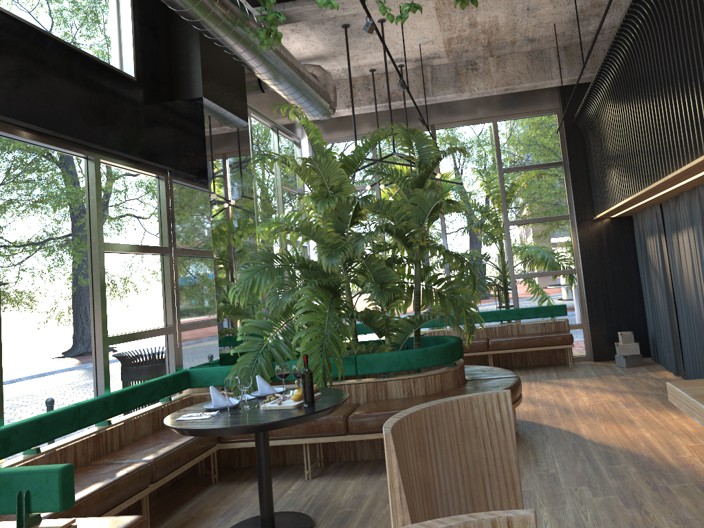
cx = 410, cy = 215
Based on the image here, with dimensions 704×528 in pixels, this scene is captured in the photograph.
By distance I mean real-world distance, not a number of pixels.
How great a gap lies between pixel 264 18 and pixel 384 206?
2.12m

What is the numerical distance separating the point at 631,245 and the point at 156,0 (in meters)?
6.81

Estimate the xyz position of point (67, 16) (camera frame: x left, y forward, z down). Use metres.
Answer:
(2.49, 4.42, -1.43)

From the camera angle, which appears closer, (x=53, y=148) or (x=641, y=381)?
(x=53, y=148)

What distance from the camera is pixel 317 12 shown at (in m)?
5.68

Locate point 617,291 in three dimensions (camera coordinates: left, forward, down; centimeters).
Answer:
(-298, 876, 109)

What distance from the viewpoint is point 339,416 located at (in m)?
4.56

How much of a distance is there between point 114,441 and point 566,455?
325 cm

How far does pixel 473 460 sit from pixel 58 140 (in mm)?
3882

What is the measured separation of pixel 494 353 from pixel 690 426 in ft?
12.0

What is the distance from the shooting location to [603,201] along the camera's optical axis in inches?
319

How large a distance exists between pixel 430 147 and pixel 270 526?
3.57 m

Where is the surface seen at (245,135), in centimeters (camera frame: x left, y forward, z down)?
(175, 650, -85)

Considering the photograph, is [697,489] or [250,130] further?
[250,130]

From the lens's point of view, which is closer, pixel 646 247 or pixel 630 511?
pixel 630 511

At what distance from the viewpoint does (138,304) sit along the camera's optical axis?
5.01 meters

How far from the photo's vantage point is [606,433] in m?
5.06

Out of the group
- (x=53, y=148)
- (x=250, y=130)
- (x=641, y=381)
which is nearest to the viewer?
(x=53, y=148)

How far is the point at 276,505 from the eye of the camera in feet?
13.5

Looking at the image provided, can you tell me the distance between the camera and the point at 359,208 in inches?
227

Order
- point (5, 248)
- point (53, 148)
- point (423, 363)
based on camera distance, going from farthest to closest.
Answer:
point (423, 363) → point (53, 148) → point (5, 248)

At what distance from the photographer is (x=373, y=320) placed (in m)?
5.57

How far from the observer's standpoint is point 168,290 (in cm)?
541
